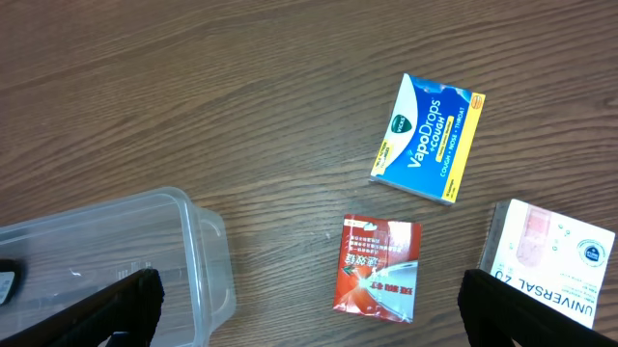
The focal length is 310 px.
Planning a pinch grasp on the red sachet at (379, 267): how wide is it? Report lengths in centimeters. 6.8 centimetres
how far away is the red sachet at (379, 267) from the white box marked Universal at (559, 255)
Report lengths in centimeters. 14.5 centimetres
